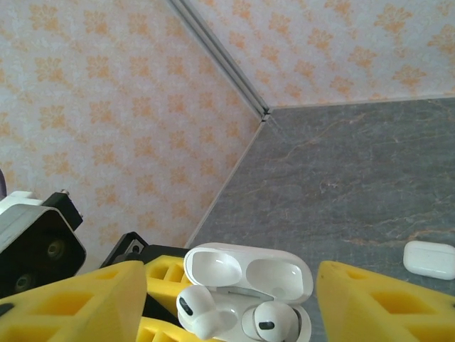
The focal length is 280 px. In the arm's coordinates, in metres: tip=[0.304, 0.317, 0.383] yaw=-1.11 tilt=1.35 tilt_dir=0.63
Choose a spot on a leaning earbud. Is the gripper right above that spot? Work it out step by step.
Leaning earbud: pixel (195, 312)
Where the gripper would land: (283, 307)
Offset right in the picture: about -0.031 m
Offset up in the picture: about -0.001 m
Picture right, in the arm's axes = (cos(yaw), sin(yaw)) = (cos(-1.11), sin(-1.11)) = (0.445, -0.896)
Picture up, in the arm's axes = (-sin(yaw), cos(yaw)) = (0.896, 0.445)
Move = offset right * picture right + offset up * picture up = -0.031 * (0.445, -0.896) + (-0.001) * (0.896, 0.445) = (-0.015, 0.027) m
Target = tip + move = (0.304, 0.317) + (-0.015, 0.027) = (0.289, 0.344) m
Distance to move = sqrt((-0.015)^2 + 0.027^2) = 0.031 m
Lined up (within 0.02 m)? 0.031 >= 0.02, so no
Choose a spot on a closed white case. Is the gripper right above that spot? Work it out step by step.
Closed white case: pixel (429, 258)
Where the gripper would land: (283, 307)
Offset right in the picture: about 0.063 m
Offset up in the picture: about 0.142 m
Picture right, in the arm's axes = (cos(yaw), sin(yaw)) = (cos(-1.11), sin(-1.11)) = (0.445, -0.896)
Picture up, in the arm's axes = (-sin(yaw), cos(yaw)) = (0.896, 0.445)
Move = offset right * picture right + offset up * picture up = 0.063 * (0.445, -0.896) + 0.142 * (0.896, 0.445) = (0.155, 0.007) m
Target = tip + move = (0.304, 0.317) + (0.155, 0.007) = (0.459, 0.324) m
Distance to move = sqrt(0.155^2 + 0.007^2) = 0.155 m
Lined up (within 0.02 m)? 0.155 >= 0.02, so no
